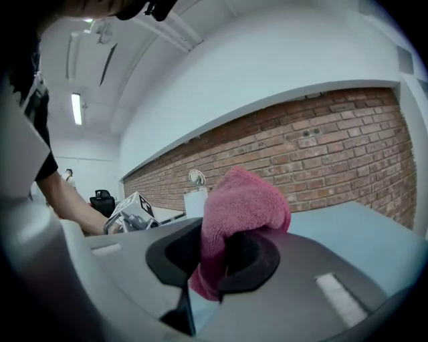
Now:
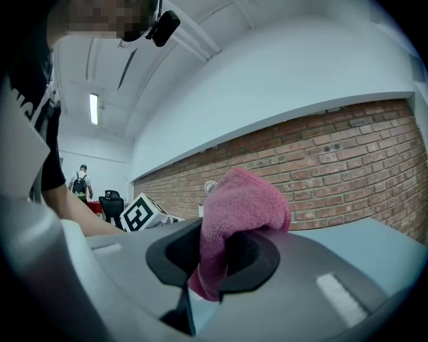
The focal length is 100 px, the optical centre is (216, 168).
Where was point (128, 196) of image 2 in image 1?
[118, 194]
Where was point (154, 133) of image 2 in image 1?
[138, 127]
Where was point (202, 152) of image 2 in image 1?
[187, 143]
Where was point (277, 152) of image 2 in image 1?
[257, 139]
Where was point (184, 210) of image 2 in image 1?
[174, 202]
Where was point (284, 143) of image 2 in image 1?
[263, 130]
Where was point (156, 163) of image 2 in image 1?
[143, 158]
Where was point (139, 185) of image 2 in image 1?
[128, 182]
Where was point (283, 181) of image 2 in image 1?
[264, 166]
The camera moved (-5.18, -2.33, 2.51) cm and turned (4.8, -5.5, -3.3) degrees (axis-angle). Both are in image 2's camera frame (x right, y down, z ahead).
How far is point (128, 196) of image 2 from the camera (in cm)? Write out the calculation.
Same point in image 1: (118, 194)
Lens distortion: too large to triangulate
Depth ≈ 290.2 cm
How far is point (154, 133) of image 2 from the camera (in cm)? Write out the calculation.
Same point in image 1: (138, 127)
Lens distortion: too large to triangulate
Depth ≈ 169.0 cm
